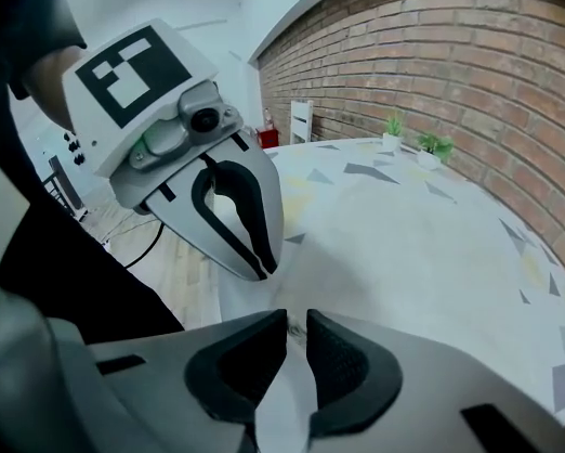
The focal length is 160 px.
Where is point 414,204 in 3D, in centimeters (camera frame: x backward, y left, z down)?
(-21.5, -21.0, -3.8)

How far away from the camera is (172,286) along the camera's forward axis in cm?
96.0

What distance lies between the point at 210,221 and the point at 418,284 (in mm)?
190

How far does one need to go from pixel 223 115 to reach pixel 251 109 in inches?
96.48

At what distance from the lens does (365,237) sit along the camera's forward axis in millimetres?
175

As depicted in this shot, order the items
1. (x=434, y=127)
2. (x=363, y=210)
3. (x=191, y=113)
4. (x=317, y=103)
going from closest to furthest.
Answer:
(x=191, y=113)
(x=363, y=210)
(x=434, y=127)
(x=317, y=103)

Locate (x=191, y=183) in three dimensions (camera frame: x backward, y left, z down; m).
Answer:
(-0.103, 0.062, -0.029)

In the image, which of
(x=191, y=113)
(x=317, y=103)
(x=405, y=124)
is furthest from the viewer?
(x=317, y=103)

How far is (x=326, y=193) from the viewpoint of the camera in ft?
0.827

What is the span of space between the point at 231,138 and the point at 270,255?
94 mm

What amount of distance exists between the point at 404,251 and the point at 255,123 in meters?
2.463

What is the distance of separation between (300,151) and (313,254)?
0.346 metres

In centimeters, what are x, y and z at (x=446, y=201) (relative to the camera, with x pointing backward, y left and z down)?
(-21.7, -30.0, -5.1)

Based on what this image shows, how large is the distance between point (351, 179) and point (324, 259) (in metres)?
0.194

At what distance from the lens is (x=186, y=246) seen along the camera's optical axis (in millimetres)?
1223

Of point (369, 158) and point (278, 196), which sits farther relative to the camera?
point (369, 158)

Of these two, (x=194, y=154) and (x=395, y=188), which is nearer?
(x=194, y=154)

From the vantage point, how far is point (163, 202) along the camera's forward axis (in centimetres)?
9.5

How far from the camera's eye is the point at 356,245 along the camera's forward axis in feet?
0.551

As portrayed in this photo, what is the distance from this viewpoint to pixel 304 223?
203 millimetres

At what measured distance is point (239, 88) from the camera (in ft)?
5.942

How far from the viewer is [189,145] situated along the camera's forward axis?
9.6cm

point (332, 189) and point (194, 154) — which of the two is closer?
point (194, 154)
